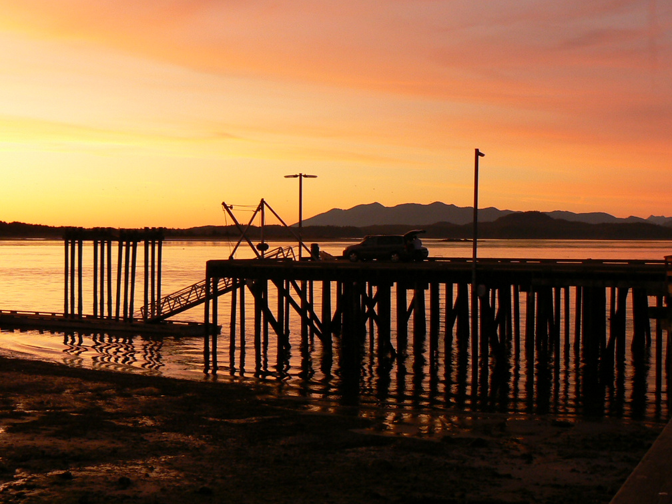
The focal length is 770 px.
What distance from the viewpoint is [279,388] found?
86.4ft

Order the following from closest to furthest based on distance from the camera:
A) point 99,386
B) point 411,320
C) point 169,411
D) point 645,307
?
point 169,411 → point 99,386 → point 645,307 → point 411,320

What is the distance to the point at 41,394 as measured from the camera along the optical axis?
22467 millimetres

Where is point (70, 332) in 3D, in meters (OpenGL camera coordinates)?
(-14.84, -4.48, -43.62)

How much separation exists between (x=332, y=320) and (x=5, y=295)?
4522cm

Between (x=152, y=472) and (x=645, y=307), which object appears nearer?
(x=152, y=472)

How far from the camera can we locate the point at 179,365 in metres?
33.1

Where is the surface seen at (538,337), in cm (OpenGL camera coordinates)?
(840, -355, -3171)

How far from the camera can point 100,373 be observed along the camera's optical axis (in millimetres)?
27611

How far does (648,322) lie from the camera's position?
32609mm

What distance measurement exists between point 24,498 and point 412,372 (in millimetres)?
21044

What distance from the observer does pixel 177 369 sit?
1260 inches

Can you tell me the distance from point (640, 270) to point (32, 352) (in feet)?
88.7

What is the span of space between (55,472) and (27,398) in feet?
28.9

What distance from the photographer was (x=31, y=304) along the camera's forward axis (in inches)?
2524

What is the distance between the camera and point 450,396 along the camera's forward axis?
26384mm

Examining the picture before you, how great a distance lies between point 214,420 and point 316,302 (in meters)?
48.3

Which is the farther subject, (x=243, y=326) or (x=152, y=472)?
(x=243, y=326)

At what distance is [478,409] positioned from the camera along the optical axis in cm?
2419

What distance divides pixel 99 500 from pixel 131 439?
464 centimetres

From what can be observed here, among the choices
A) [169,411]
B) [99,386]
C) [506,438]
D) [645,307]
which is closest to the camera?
[506,438]

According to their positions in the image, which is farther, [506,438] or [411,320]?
[411,320]

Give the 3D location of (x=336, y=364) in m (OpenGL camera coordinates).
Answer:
(0.04, -4.93, -33.88)
